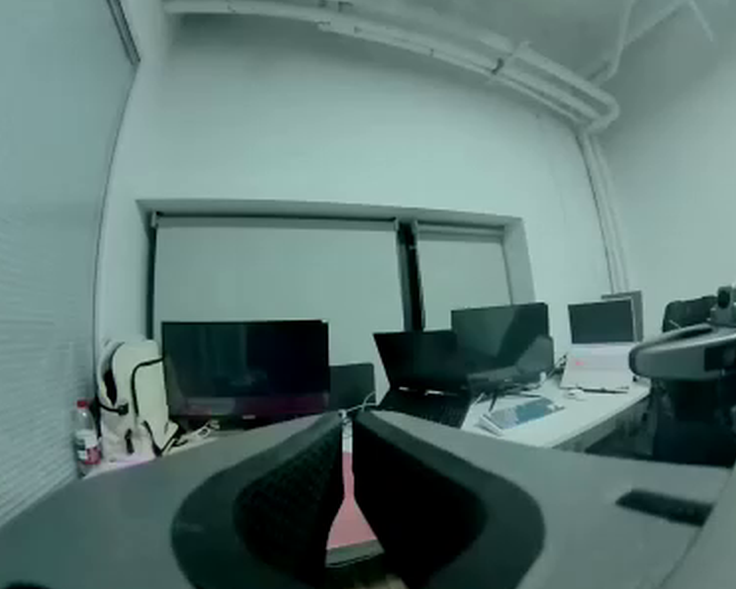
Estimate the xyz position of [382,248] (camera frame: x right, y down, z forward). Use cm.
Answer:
(8.3, -25.4, 162.8)

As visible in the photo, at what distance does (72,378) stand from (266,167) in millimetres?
1174

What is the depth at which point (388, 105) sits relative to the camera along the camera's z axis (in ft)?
5.225

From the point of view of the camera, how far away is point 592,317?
143.2cm

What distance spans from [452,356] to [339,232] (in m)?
0.903

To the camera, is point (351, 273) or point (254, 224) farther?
point (351, 273)

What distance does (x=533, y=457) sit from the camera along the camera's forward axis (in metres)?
0.069

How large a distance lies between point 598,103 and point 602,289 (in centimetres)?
160.3

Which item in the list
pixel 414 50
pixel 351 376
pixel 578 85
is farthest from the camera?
pixel 578 85

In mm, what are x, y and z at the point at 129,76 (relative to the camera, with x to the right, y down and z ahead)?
(-993, -914, 840)

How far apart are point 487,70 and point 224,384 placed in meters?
2.363

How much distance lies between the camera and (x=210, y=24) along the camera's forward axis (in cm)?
126.2

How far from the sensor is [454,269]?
1.831 m

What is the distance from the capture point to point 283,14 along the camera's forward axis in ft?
3.769

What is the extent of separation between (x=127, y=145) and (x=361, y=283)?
127.5 centimetres

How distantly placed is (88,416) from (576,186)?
3226 millimetres

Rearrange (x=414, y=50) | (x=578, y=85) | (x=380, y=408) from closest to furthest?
(x=380, y=408)
(x=414, y=50)
(x=578, y=85)

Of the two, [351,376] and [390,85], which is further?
[390,85]

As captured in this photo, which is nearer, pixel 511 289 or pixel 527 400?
pixel 527 400

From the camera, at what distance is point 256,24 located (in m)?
1.361

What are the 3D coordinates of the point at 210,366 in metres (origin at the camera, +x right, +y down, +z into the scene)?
(-0.559, 0.269, 0.983)

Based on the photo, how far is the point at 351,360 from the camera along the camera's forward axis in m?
1.511

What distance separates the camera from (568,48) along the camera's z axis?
1.919m
